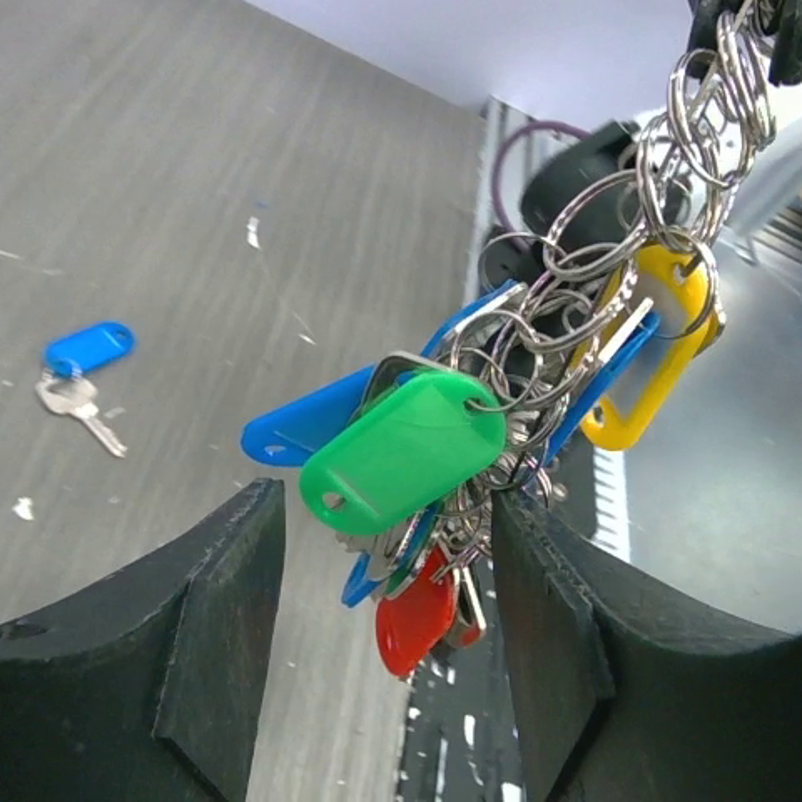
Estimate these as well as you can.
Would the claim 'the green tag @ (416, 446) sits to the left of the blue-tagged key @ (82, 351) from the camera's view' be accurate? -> no
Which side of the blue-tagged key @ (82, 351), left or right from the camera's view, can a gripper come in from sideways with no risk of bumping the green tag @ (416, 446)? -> left
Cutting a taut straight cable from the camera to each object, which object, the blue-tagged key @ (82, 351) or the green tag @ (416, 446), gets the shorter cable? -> the green tag
